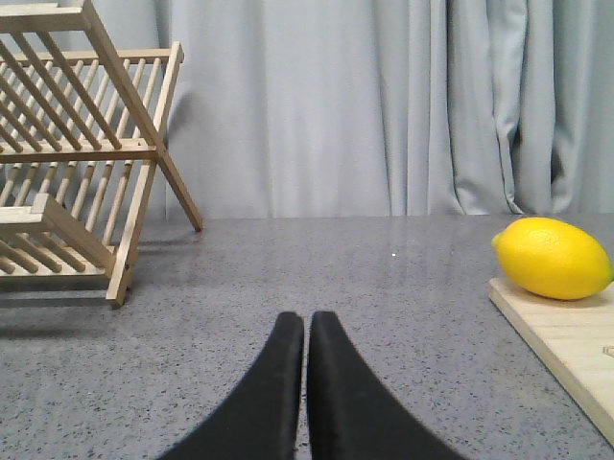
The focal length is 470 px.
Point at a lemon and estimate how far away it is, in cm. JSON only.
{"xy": [553, 259], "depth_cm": 36.9}
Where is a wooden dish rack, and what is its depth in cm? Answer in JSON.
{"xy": [76, 153], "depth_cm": 52.9}
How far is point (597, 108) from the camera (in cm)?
75.5
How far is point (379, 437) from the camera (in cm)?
6.4
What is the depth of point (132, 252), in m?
0.49
